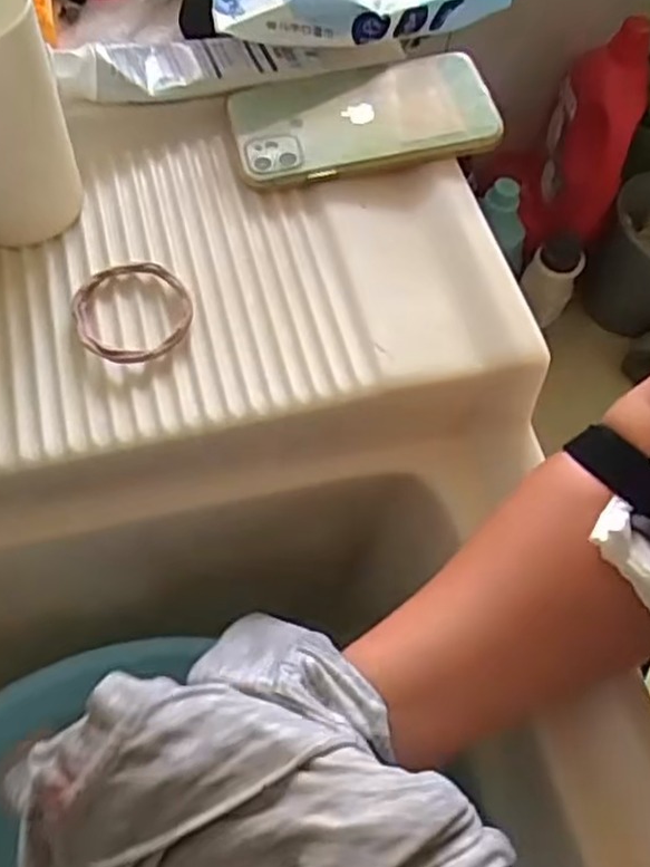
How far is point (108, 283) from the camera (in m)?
0.39
